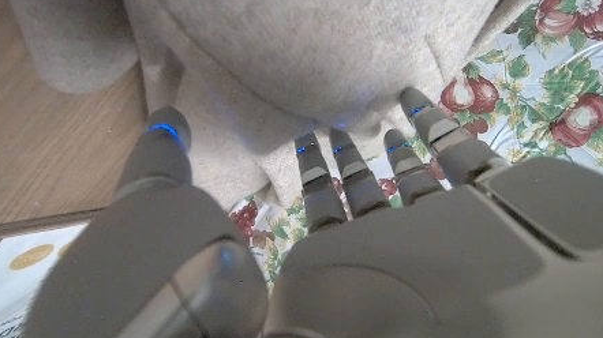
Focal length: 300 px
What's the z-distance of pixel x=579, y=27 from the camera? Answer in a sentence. Measured from the camera, pixel x=579, y=27 is 18.2 in away.
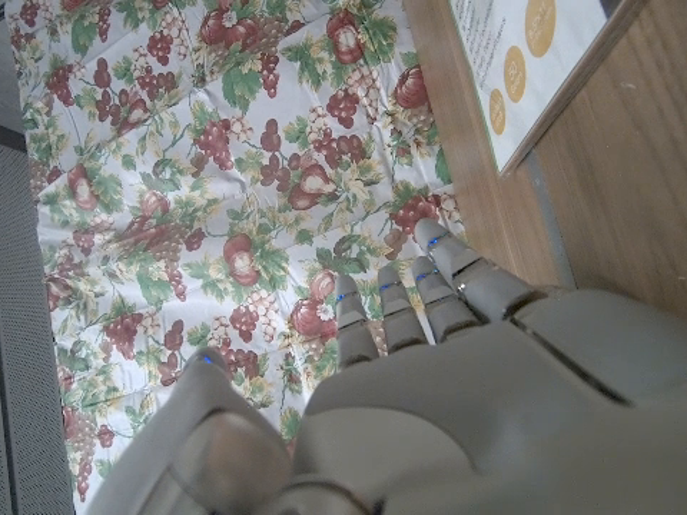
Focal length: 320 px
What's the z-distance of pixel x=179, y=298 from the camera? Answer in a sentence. Measured from the camera, pixel x=179, y=298 is 22.4 in away.
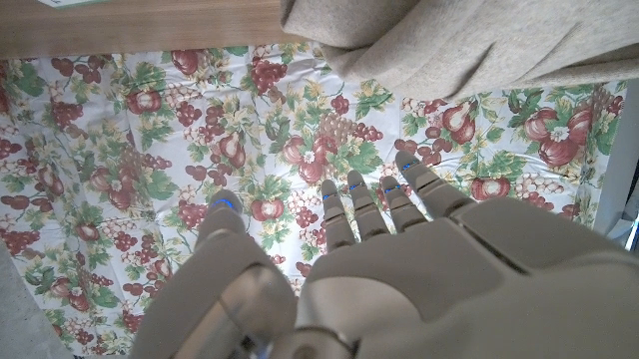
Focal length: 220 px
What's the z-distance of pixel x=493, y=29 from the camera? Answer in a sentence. Measured from the camera, pixel x=493, y=29 is 5.0 in away.
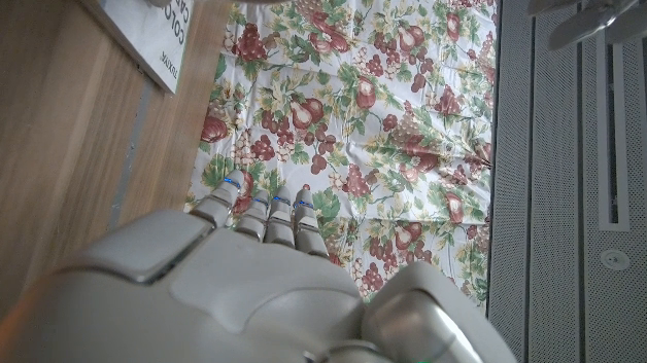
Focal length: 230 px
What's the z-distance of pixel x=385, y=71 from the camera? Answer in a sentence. Measured from the camera, pixel x=385, y=71 is 26.2 in away.
